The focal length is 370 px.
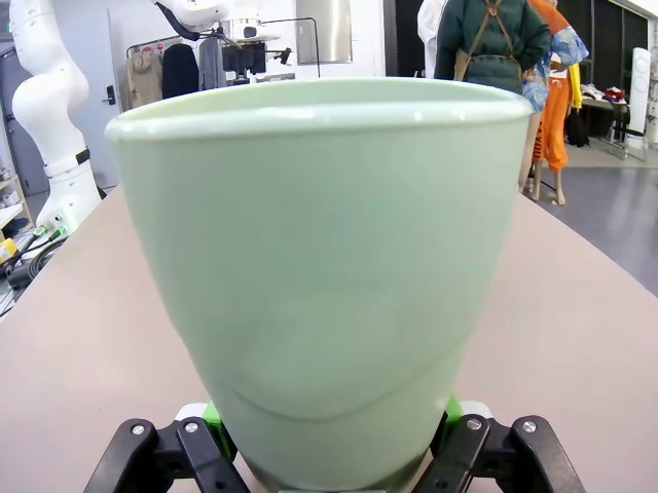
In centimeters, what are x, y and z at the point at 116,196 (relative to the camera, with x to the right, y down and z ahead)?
(-34.9, -10.3, 53.2)

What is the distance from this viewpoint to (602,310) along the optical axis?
0.762ft

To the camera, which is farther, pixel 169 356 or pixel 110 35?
pixel 110 35

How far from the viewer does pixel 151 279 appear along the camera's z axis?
309 mm

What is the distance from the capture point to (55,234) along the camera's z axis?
2.182 ft

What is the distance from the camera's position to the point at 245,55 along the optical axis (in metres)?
0.628

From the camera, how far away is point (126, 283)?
1.004 ft

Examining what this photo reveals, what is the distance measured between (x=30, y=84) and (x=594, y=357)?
939 mm

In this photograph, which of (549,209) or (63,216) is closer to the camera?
(63,216)

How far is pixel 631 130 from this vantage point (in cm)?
379.7

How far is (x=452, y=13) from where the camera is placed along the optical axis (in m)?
1.415

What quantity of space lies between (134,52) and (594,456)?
4351mm

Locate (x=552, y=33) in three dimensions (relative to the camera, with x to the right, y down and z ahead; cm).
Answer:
(117.9, -120.2, 145.8)

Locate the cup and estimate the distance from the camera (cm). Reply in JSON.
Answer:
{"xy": [320, 267], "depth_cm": 5.1}

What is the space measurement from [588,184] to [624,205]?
503 mm

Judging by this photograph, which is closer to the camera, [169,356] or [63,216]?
[169,356]

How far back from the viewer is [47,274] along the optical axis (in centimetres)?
32.9

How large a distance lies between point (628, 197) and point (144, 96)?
4875 mm
